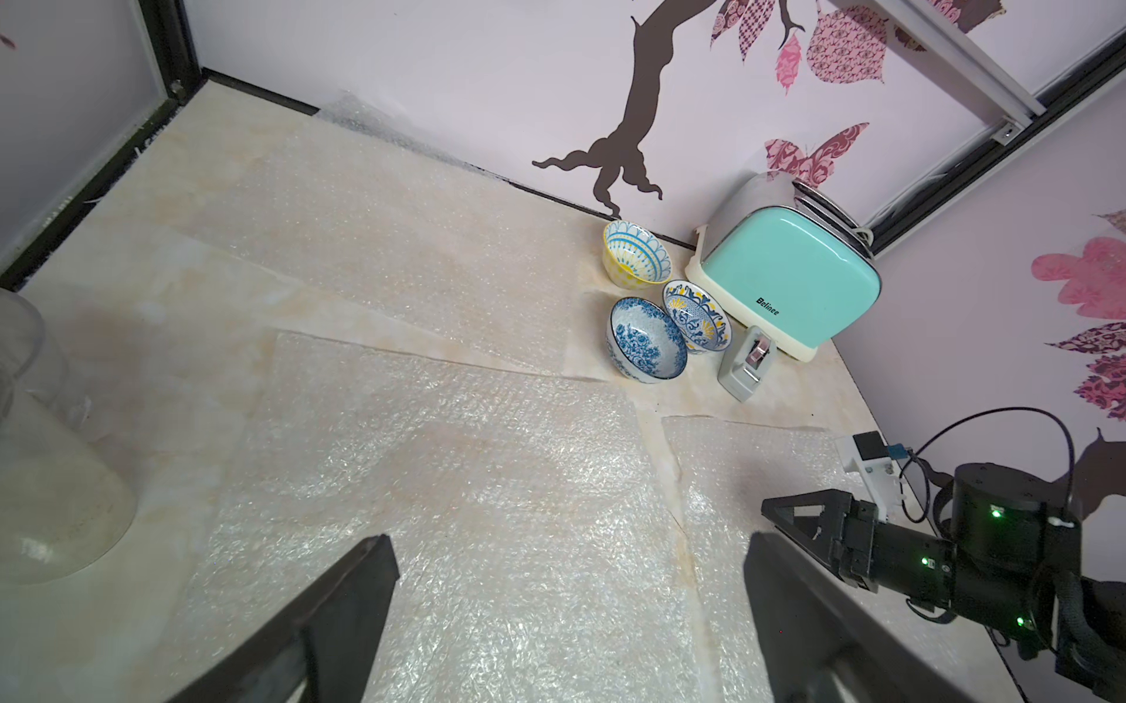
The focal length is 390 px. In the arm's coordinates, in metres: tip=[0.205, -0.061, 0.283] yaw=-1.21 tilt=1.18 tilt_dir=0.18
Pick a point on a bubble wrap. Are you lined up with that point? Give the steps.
Bubble wrap: pixel (494, 467)
Where the gripper would land if it went straight down: (419, 639)
Error right in the picture ≈ 0.041 m
Error up in the picture ≈ 0.128 m
Picture right, in the arm's axes = (cos(yaw), sin(yaw)) = (cos(-1.21), sin(-1.21)) = (0.353, -0.936)
Picture up, in the arm's axes = (-sin(yaw), cos(yaw)) = (0.936, 0.353)
Move = error right × picture right + error up × picture up = 0.041 × (0.353, -0.936) + 0.128 × (0.936, 0.353) = (0.134, 0.007) m
Goal = tip + move = (0.205, -0.061) + (0.134, 0.007) = (0.339, -0.054) m
Distance to move = √(0.134² + 0.007²) = 0.134 m
Lined up (within 0.02 m)? 0.134 ≥ 0.02, so no
